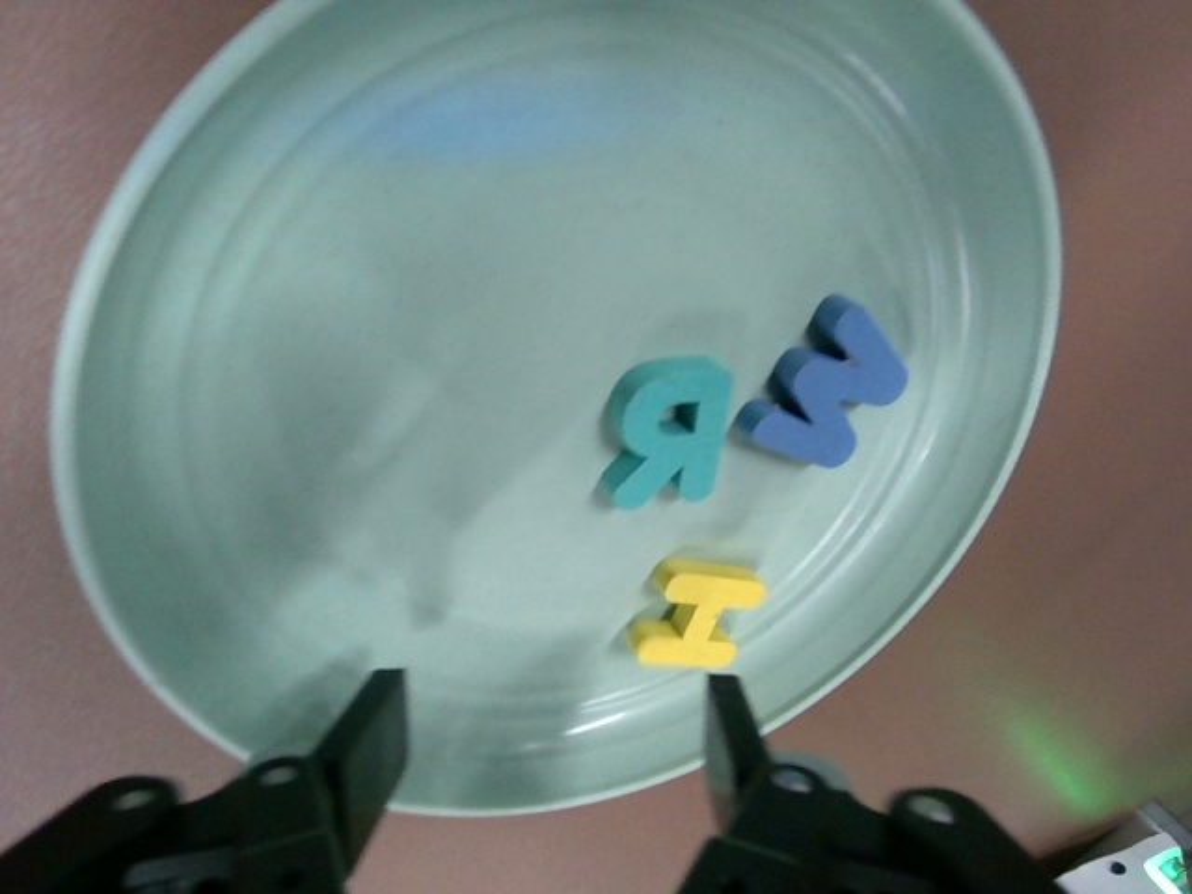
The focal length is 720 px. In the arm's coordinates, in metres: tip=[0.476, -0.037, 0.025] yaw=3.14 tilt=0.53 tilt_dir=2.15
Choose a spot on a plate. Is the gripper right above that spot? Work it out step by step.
Plate: at (133, 373)
Going straight down, the gripper lands at: (527, 640)
Offset right in the picture ≈ -0.062 m
Offset up in the picture ≈ 0.091 m
Picture right, in the arm's axes = (cos(yaw), sin(yaw)) = (cos(3.14), sin(3.14)) = (-1.000, 0.002)
Picture up, in the arm's axes = (-sin(yaw), cos(yaw)) = (-0.002, -1.000)
Move = offset right · picture right + offset up · picture up = -0.062 · (-1.000, 0.002) + 0.091 · (-0.002, -1.000) = (0.062, -0.091) m
Goal = tip + move = (0.476, -0.037) + (0.062, -0.091) = (0.538, -0.128) m
Distance to move = √(0.062² + (-0.091)²) = 0.110 m
Lined up (within 0.02 m)? 0.110 ≥ 0.02, so no
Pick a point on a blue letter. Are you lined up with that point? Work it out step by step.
Blue letter: at (824, 384)
Going straight down, the gripper lands at: (527, 640)
Offset right in the picture ≈ 0.072 m
Offset up in the picture ≈ 0.066 m
Picture right, in the arm's axes = (cos(yaw), sin(yaw)) = (cos(3.14), sin(3.14)) = (-1.000, 0.002)
Picture up, in the arm's axes = (-sin(yaw), cos(yaw)) = (-0.002, -1.000)
Move = offset right · picture right + offset up · picture up = 0.072 · (-1.000, 0.002) + 0.066 · (-0.002, -1.000) = (-0.072, -0.066) m
Goal = tip + move = (0.476, -0.037) + (-0.072, -0.066) = (0.404, -0.103) m
Distance to move = √((-0.072)² + (-0.066)²) = 0.098 m
Lined up (within 0.02 m)? 0.098 ≥ 0.02, so no
